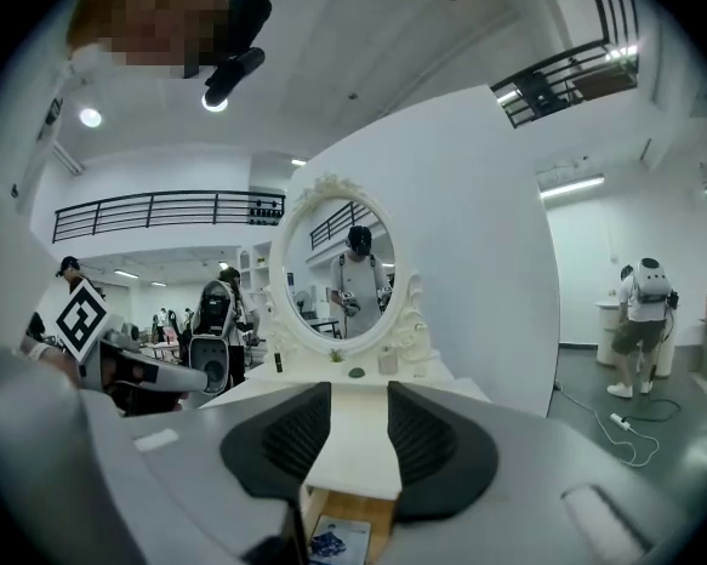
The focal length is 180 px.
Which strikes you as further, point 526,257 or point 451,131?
point 451,131

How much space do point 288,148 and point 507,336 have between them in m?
5.318

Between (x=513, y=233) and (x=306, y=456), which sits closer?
(x=306, y=456)

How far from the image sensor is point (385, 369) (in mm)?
551

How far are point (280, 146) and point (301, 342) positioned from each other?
16.325 ft

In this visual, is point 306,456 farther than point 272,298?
No

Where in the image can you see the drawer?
(359,514)

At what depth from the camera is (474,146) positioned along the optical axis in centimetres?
60.5

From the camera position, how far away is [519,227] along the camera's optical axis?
51.6 cm

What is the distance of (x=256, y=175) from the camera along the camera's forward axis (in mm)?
3921

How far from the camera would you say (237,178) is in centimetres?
351.6

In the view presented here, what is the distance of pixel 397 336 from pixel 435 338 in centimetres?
23.0

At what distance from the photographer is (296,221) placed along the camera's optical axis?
72.4 cm

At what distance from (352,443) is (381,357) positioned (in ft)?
0.891

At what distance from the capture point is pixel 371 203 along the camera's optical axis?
649 mm

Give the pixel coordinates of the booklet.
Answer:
(337, 542)

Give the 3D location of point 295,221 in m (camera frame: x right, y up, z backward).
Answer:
(-0.240, 0.253, -0.723)

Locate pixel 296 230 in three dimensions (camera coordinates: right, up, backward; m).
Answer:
(-0.240, 0.218, -0.746)

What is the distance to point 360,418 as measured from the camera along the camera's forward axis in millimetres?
452
